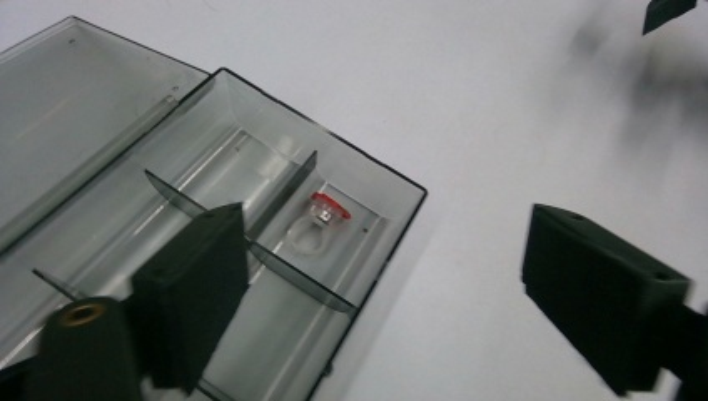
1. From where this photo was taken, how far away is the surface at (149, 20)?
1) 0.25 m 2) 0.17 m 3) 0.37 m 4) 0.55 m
1
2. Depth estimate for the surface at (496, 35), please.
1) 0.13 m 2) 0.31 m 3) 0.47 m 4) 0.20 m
2
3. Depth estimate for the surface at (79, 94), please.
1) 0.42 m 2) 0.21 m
2
